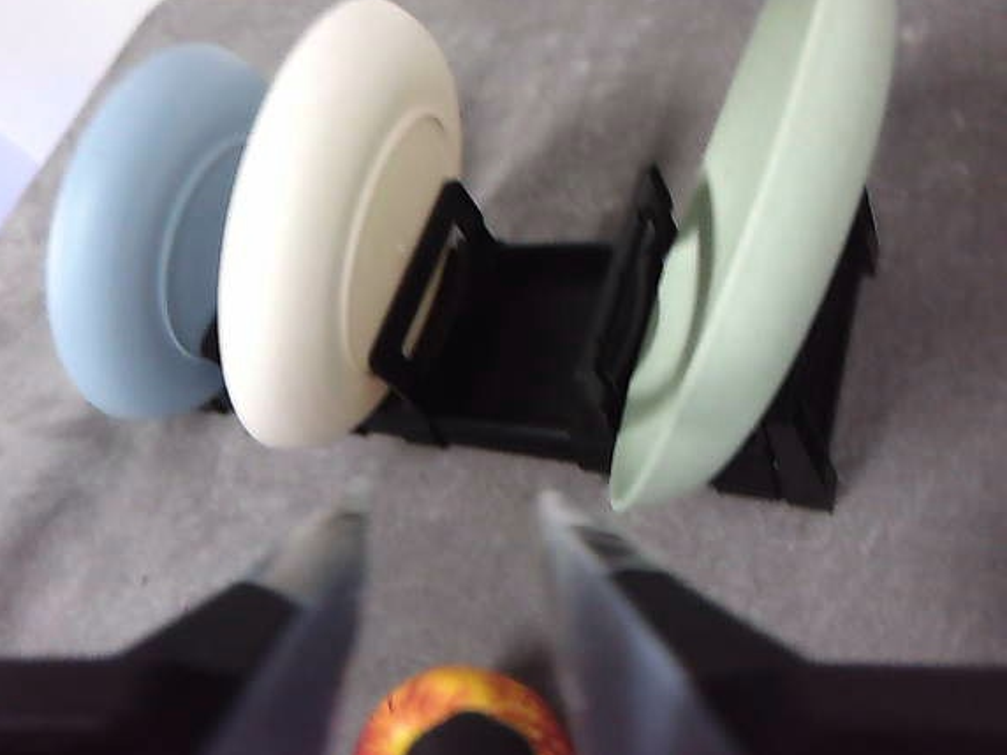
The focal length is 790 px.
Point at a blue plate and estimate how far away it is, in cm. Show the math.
Position in the image: (127, 285)
Opposite edges: (119, 417), (173, 48)
Apparent size = √((173 - 119)² + (417 - 48)²) = 373 px
Physical size ≈ 18.5 cm
Distance = focal length · physical size / apparent size = 790 · 18.5 / 373 = 39.2 cm
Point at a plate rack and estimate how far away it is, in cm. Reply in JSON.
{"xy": [530, 349], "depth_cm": 39.5}
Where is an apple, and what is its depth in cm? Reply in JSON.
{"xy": [458, 690], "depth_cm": 26.3}
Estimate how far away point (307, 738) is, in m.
0.097
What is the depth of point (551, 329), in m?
0.395
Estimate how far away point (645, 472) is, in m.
0.209
